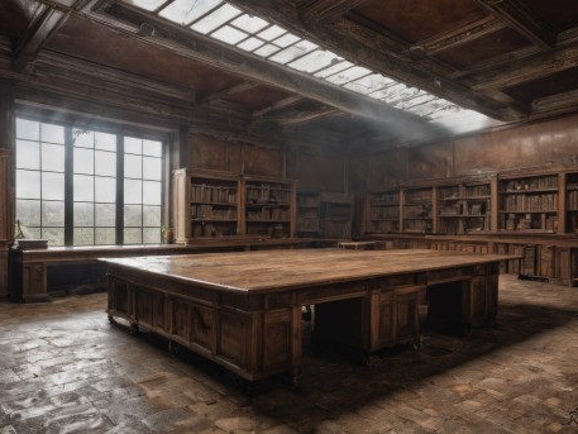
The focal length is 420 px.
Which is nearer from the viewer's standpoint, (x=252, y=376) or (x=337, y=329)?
(x=252, y=376)

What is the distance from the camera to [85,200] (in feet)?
23.6

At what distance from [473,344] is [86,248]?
5.32m

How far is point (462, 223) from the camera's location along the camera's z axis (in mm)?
8647

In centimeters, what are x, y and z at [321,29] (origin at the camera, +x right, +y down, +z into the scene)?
(36, -203, 453)

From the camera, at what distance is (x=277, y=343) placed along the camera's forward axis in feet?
8.75

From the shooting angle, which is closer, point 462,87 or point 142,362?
point 142,362

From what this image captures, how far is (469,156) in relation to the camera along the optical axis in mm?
8779

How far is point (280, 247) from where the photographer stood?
8.80 m

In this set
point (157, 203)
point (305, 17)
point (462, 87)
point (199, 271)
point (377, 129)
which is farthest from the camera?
point (377, 129)

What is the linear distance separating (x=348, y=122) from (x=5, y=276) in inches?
282

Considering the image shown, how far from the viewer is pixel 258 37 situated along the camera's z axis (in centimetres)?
512

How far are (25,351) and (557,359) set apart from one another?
4275mm

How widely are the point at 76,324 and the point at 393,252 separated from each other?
368cm

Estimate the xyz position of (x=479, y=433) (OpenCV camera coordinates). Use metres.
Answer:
(0.97, 1.10, 2.08)

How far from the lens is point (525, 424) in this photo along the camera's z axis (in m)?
2.17

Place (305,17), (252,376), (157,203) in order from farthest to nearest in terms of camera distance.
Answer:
(157,203) > (305,17) > (252,376)

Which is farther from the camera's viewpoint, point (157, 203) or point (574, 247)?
point (157, 203)

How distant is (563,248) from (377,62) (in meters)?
4.73

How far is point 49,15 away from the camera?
15.1ft

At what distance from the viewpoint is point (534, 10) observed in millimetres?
4374

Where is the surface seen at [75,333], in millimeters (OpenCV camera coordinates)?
(-2053, 1120, 4102)

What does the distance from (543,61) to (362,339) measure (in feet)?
15.1
